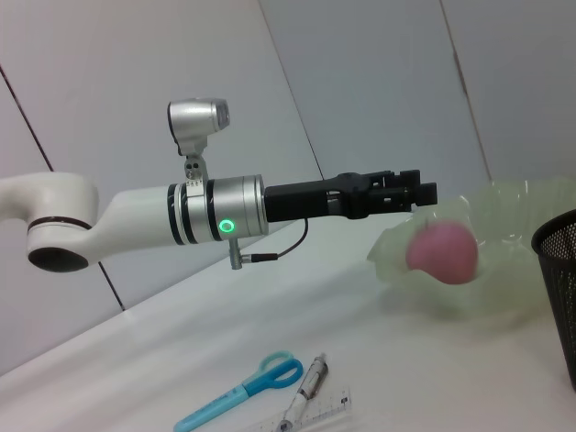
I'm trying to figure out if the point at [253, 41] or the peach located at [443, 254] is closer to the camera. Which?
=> the peach located at [443, 254]
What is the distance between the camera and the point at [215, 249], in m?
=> about 0.937m
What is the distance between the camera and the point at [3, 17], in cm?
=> about 76.4cm
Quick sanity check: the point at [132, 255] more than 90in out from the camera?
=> no
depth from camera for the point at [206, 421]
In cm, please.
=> about 48.6cm
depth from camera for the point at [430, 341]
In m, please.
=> about 0.475m
